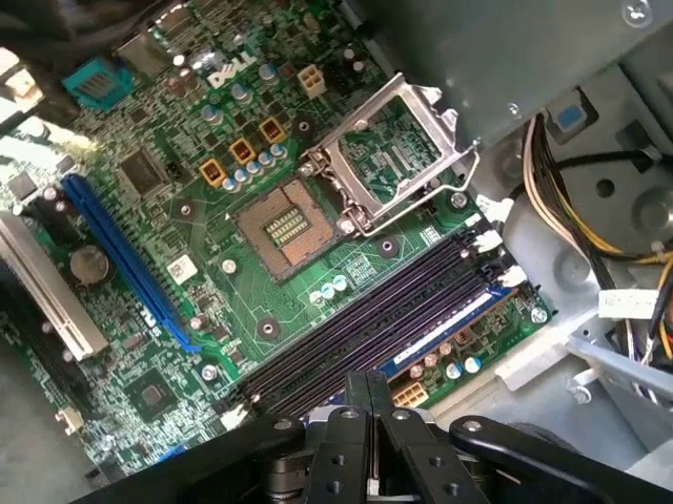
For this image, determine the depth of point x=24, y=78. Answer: 18.8 cm
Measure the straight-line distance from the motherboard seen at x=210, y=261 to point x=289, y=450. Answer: 13.3 cm
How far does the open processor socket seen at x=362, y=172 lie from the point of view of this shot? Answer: 21.3 cm
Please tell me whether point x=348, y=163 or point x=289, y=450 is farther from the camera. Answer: Point x=348, y=163
